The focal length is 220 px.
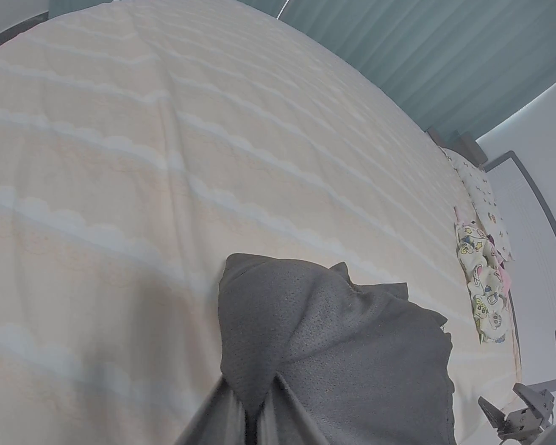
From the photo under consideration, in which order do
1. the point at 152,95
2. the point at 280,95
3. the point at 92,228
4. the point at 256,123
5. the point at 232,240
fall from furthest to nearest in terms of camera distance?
the point at 280,95 > the point at 256,123 > the point at 152,95 > the point at 232,240 > the point at 92,228

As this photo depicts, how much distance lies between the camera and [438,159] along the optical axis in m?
0.99

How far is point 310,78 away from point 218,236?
1.538ft

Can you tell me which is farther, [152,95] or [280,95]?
[280,95]

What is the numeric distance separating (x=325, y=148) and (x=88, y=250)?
0.979 ft

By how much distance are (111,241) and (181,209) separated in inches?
2.07

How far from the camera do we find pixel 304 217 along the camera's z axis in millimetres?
213

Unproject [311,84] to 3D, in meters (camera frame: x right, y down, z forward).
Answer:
(0.075, -0.294, 0.438)

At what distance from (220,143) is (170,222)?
101 millimetres

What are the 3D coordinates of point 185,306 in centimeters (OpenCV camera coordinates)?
(-5.5, 4.9, 11.7)

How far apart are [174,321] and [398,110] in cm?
128.7

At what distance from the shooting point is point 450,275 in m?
0.39

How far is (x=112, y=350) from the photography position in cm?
8.3

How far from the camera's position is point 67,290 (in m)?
0.08

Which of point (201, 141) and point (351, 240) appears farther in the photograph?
point (351, 240)

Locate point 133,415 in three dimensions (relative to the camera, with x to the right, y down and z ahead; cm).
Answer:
(-7.3, 9.8, 7.1)

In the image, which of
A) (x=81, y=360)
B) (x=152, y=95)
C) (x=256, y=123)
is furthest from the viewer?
(x=256, y=123)

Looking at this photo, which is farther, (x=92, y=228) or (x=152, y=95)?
(x=152, y=95)

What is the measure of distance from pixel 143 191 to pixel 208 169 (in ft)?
0.19

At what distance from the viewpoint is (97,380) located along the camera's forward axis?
7.1 cm

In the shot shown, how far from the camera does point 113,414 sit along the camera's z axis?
66 millimetres

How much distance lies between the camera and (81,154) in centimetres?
12.5

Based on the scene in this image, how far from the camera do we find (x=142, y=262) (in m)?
0.12
